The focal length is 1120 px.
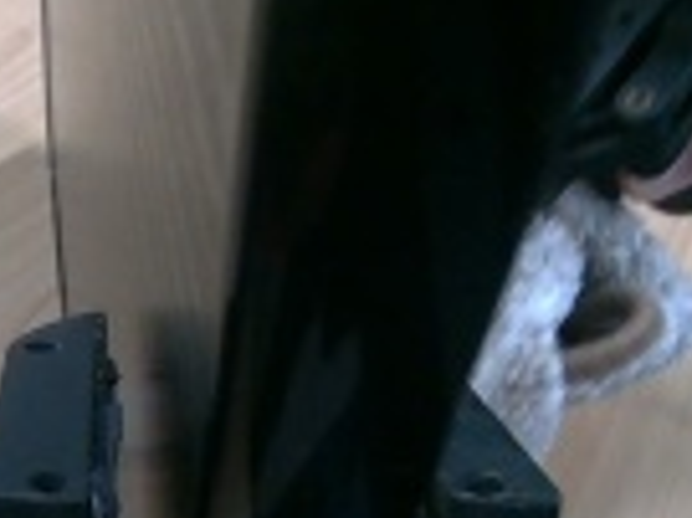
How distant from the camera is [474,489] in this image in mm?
84

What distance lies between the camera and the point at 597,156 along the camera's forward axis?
245 millimetres

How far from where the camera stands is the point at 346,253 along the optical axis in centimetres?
5.8

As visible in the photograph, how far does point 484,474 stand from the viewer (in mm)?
87

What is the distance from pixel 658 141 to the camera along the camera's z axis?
9.41 inches

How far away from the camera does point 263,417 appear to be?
6.5cm

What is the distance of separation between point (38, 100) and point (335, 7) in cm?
38.2

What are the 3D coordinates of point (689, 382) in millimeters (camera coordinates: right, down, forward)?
(131, 50, 471)

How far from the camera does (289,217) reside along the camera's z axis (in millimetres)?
57

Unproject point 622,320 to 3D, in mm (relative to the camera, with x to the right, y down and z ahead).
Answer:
(58, 14, 259)

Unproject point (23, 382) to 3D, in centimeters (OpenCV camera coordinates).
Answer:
(-2.9, 1.1, 9.6)

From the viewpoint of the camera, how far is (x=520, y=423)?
241mm

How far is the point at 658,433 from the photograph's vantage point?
17.21 inches
